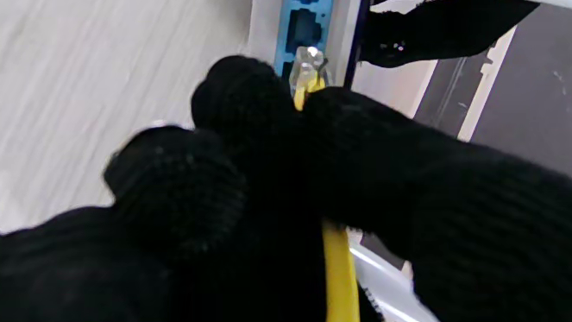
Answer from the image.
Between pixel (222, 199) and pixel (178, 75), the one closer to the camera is pixel (222, 199).
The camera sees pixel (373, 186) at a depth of 8.2 centimetres.
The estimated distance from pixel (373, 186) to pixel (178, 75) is 12.8 centimetres.
